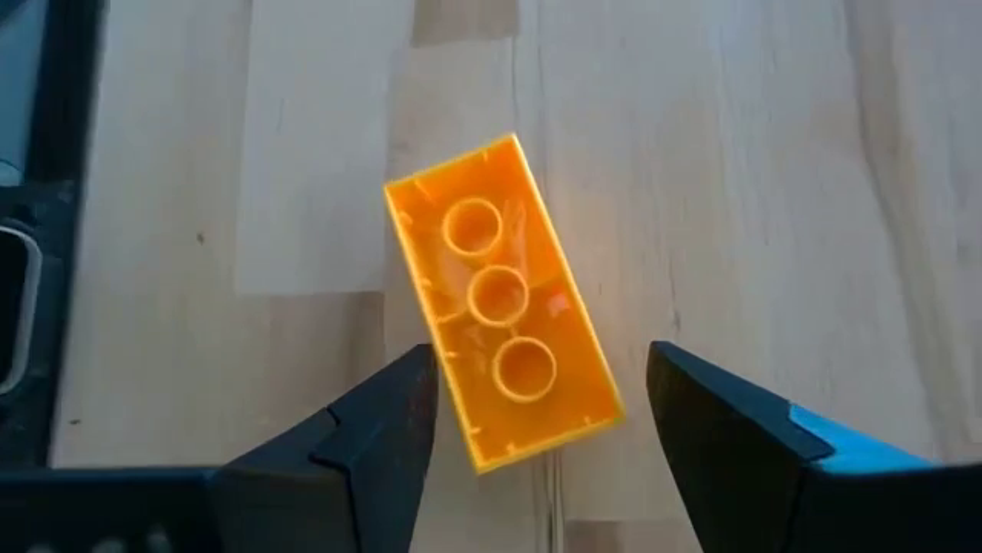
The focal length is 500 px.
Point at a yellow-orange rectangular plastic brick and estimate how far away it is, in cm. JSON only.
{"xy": [533, 389], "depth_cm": 9.8}
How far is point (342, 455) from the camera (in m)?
0.06
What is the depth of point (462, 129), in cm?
13.5
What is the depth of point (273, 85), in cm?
14.5
